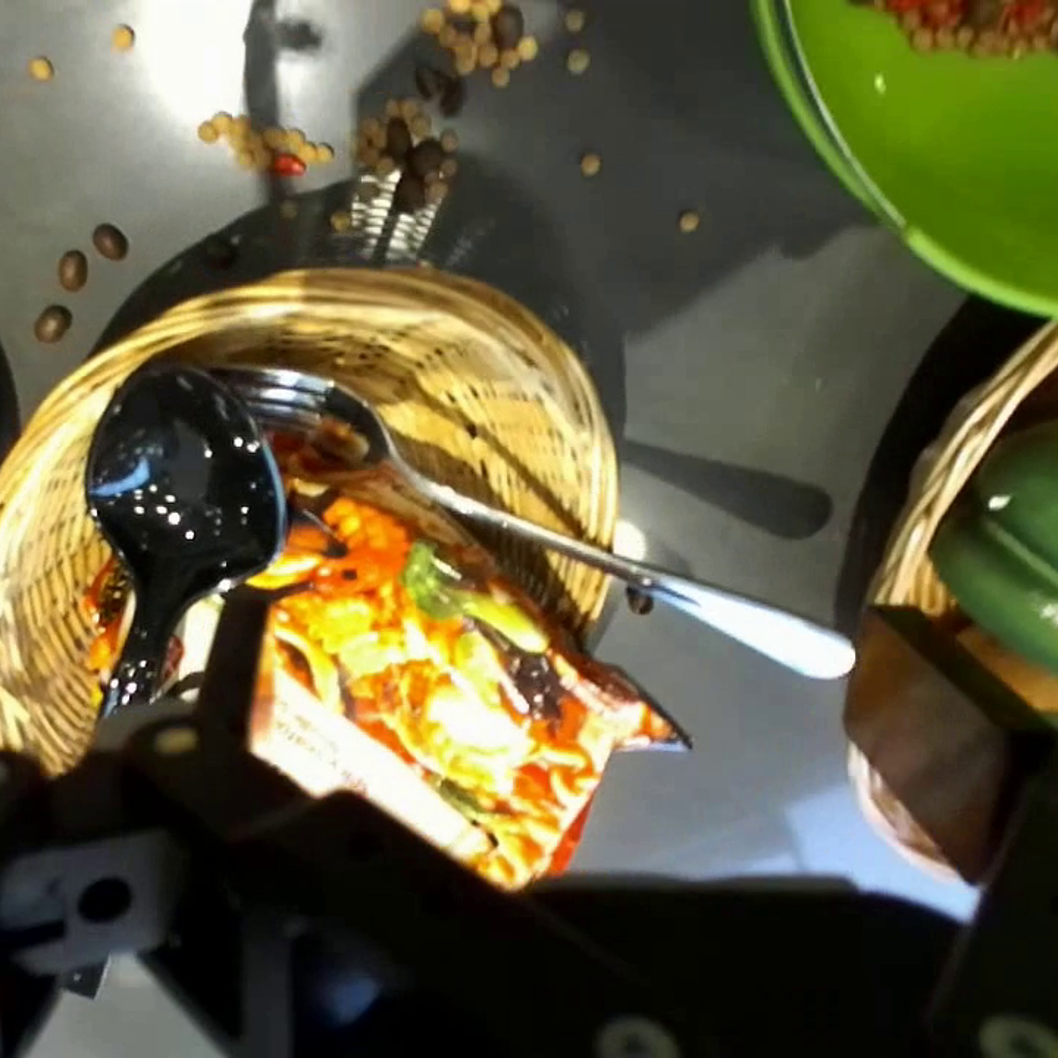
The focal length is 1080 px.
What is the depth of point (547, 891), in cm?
10.1
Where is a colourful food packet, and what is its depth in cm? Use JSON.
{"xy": [443, 675], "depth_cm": 29.1}
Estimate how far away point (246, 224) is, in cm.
31.2
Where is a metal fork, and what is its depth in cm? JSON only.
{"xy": [604, 560], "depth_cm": 29.1}
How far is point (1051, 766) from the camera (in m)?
0.115
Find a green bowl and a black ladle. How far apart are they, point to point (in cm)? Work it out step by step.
Green bowl: pixel (985, 175), depth ≈ 27.7 cm
Black ladle: pixel (184, 479), depth ≈ 27.4 cm
Offset in the image plane ≈ 22.0 cm
Depth offset = 27.7 − 27.4 = 0.3 cm
Distance = √(offset in the image plane² + depth offset²) = √(22.0² + 0.3²) = 22.0 cm
